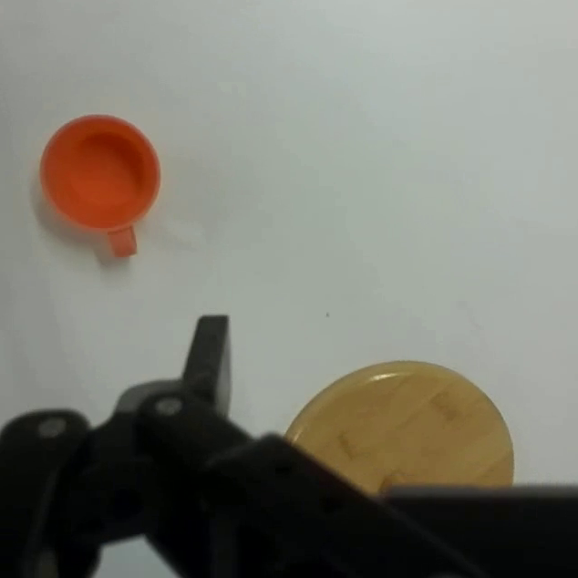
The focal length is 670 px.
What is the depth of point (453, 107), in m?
0.40
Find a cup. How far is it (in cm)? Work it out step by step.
Pixel: (99, 174)
Edge pixels: (41, 158), (154, 202)
Size in pixels = sqrt((154 - 41)^2 + (202 - 158)^2) = 121 px
Physical size: about 6.2 cm
Distance = focal length * physical size / size in pixels = 670 * 6.2 / 121 = 34.3 cm
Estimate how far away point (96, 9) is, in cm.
35.4
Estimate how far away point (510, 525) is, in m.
0.09
